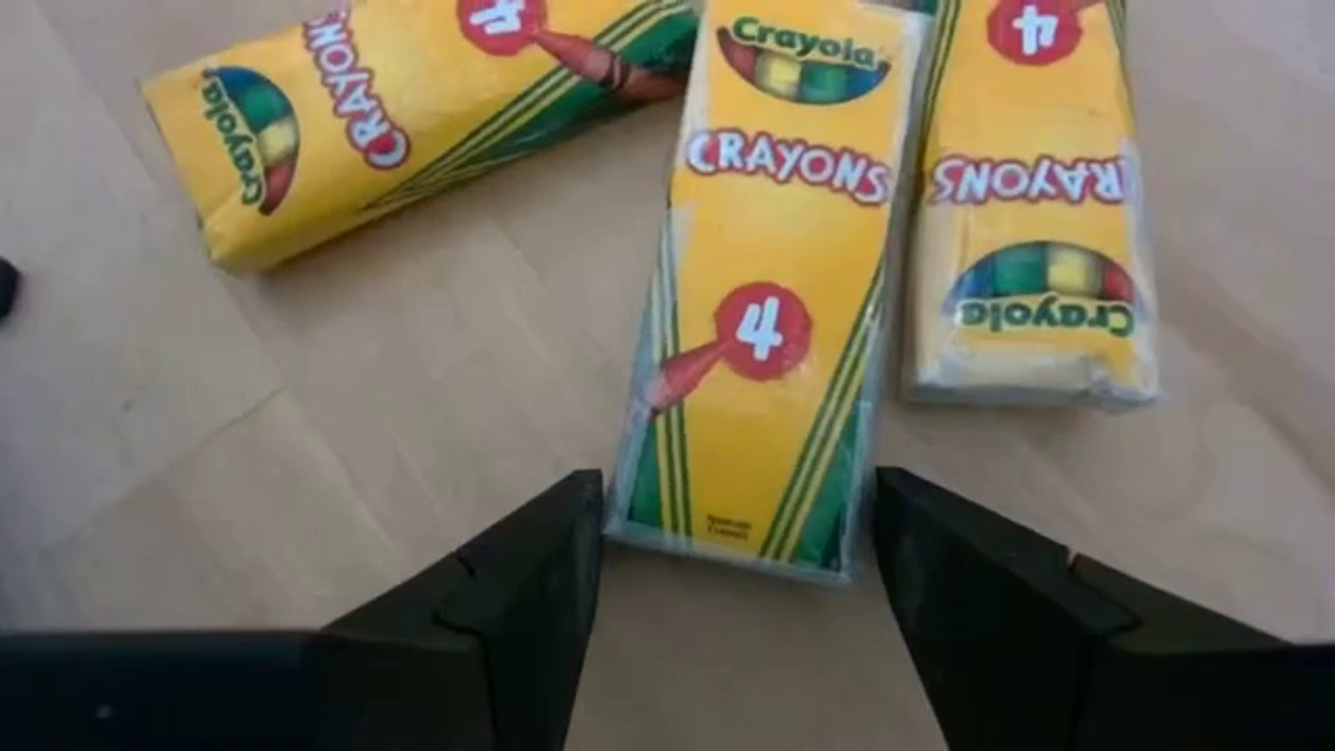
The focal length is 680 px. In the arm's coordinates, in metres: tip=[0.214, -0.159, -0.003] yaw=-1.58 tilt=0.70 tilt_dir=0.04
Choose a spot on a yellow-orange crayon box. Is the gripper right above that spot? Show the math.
Yellow-orange crayon box: at (762, 343)
Where the gripper would land: (736, 493)
Gap right in the picture ≈ 0.003 m
Gap up in the picture ≈ 0.018 m
Picture right, in the arm's axes = (cos(yaw), sin(yaw)) = (cos(-1.58), sin(-1.58)) = (-0.009, -1.000)
Picture up, in the arm's axes = (-sin(yaw), cos(yaw)) = (1.000, -0.009)
Move = gap right * picture right + gap up * picture up = 0.003 * (-0.009, -1.000) + 0.018 * (1.000, -0.009) = (0.018, -0.003) m
Goal = tip + move = (0.214, -0.159) + (0.018, -0.003) = (0.232, -0.162) m
Length of the move = sqrt(0.018^2 + (-0.003)^2) = 0.018 m
Lined up (within 0.02 m)? 0.018 < 0.02, so yes
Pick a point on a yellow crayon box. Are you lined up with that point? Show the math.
Yellow crayon box: at (1031, 282)
Where the gripper would land: (736, 493)
Gap right in the picture ≈ 0.042 m
Gap up in the picture ≈ 0.026 m
Picture right, in the arm's axes = (cos(yaw), sin(yaw)) = (cos(-1.58), sin(-1.58)) = (-0.009, -1.000)
Picture up, in the arm's axes = (-sin(yaw), cos(yaw)) = (1.000, -0.009)
Move = gap right * picture right + gap up * picture up = 0.042 * (-0.009, -1.000) + 0.026 * (1.000, -0.009) = (0.026, -0.042) m
Goal = tip + move = (0.214, -0.159) + (0.026, -0.042) = (0.240, -0.201) m
Length of the move = sqrt(0.026^2 + (-0.042)^2) = 0.049 m
Lined up (within 0.02 m)? 0.049 >= 0.02, so no
